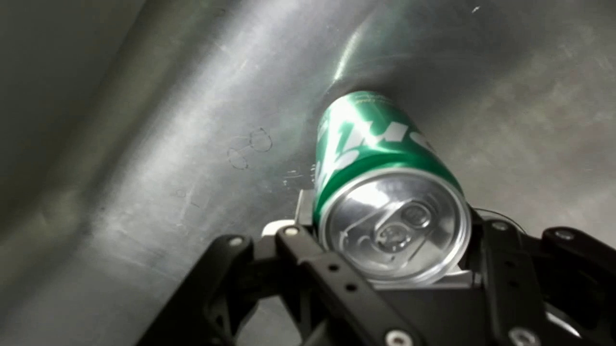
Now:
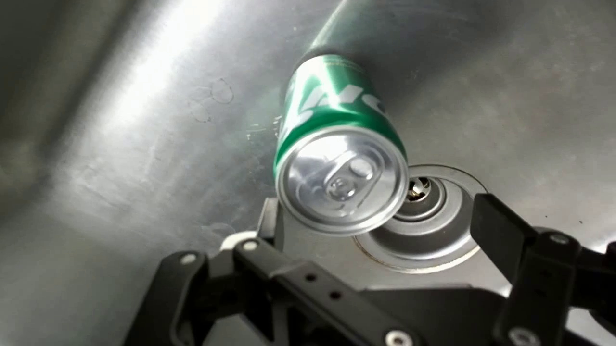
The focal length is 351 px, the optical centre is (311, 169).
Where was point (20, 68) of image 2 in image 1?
[71, 124]
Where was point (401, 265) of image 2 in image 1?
hidden
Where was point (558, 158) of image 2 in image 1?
[599, 200]
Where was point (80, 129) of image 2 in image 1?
[120, 178]
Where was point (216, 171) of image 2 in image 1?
[251, 216]
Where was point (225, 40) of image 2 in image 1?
[266, 92]
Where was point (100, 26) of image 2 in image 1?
[147, 82]
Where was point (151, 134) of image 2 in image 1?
[189, 181]
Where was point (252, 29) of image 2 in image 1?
[293, 82]
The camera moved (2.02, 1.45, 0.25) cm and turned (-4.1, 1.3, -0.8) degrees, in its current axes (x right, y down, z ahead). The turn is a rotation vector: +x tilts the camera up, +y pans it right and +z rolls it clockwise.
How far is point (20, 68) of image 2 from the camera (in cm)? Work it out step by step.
Same point in image 1: (71, 124)
Lens distortion: small
Corrected for the turn = (71, 124) rotated by (4.1, -1.3, 0.8) degrees = (57, 94)
Disparity in x = 57 - 20 = 37 px
Pixels from centre = 57 - 311 = -254 px
Depth = (focal length * move right - pixels from centre * move ahead) / disparity = (351 * 2.02 - (-254) * 0.25) / 37 = (709.02 - (-63.5)) / 37 = 772.52 / 37 = 20.9 cm
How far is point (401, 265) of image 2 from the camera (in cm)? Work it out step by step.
Same point in image 1: hidden, so can't triangulate
Depth by eye: about 32.5 cm
